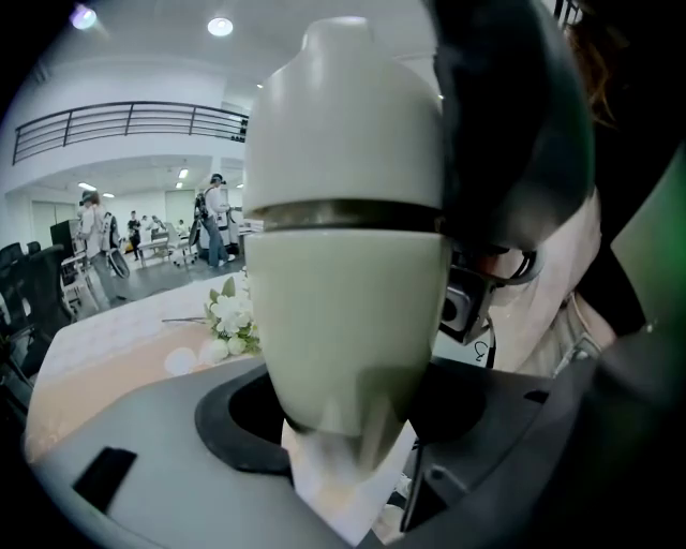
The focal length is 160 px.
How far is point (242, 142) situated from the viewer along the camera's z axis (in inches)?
125.52

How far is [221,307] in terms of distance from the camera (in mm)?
230

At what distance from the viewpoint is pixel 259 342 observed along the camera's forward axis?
0.249 metres

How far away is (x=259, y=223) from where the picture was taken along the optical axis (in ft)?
8.790
